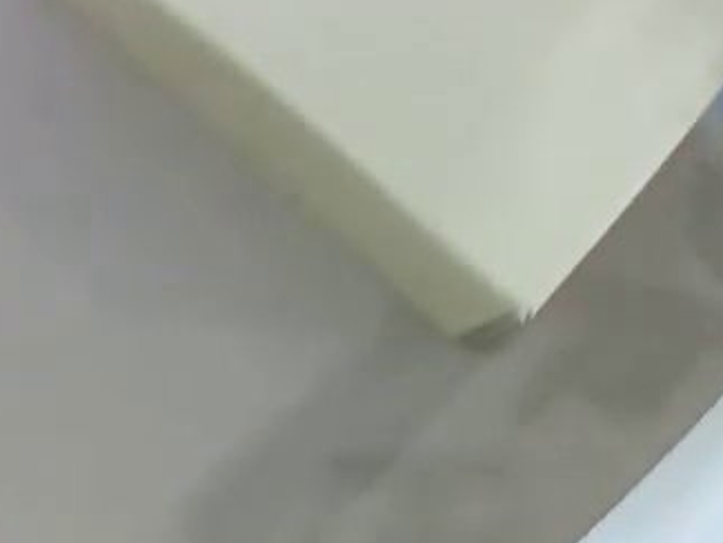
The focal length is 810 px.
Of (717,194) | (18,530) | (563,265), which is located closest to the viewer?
(563,265)

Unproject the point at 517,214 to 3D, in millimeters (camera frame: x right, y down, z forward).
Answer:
(58, -22, 295)

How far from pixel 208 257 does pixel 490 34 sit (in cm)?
18.1

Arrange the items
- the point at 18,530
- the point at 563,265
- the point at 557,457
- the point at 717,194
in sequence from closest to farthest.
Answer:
1. the point at 563,265
2. the point at 18,530
3. the point at 557,457
4. the point at 717,194

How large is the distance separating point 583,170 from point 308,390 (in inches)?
6.96

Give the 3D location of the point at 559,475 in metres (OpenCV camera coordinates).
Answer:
(0.105, 0.103, 0.403)

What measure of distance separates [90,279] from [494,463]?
22.7cm

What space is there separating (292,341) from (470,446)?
0.344ft

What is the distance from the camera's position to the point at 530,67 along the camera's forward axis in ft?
1.002

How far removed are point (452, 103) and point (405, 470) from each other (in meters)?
0.189

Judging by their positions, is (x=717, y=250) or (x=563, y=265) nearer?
(x=563, y=265)

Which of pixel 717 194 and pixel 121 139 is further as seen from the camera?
pixel 717 194

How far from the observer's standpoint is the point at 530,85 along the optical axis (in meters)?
0.304

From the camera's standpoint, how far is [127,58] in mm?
413

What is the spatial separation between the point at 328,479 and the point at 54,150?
0.733 ft

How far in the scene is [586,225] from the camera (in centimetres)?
29.7

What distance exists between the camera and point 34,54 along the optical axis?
40.9cm

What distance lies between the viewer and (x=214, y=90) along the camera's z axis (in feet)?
1.159

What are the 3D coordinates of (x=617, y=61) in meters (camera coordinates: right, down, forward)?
(0.104, -0.087, 0.310)

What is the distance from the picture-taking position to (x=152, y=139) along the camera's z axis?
408mm

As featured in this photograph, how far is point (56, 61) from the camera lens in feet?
1.342

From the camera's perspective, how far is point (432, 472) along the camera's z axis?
396mm

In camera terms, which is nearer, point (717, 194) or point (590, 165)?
point (590, 165)
